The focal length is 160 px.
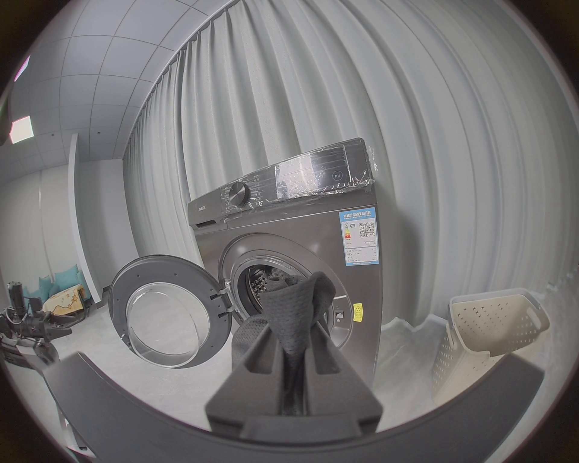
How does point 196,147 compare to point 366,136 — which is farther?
point 196,147

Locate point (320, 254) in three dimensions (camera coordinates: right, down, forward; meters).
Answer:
(0.064, 0.050, 0.333)

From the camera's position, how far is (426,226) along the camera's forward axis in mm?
532

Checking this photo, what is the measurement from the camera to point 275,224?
36.2cm

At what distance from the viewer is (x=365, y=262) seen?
29.2cm

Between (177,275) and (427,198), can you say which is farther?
(427,198)

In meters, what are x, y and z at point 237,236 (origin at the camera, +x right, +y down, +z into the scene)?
(-0.149, 0.014, 0.431)

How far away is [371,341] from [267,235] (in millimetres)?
387

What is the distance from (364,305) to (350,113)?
720 millimetres

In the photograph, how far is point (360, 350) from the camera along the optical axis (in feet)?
1.123

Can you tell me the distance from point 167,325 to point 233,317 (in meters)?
0.252

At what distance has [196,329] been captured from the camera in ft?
1.272

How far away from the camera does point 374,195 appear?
260mm

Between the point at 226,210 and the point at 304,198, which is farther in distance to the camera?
the point at 226,210

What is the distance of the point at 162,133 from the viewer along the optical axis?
1.235 meters

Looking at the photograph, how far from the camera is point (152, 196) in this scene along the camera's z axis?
1630mm

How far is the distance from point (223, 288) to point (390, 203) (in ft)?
2.527
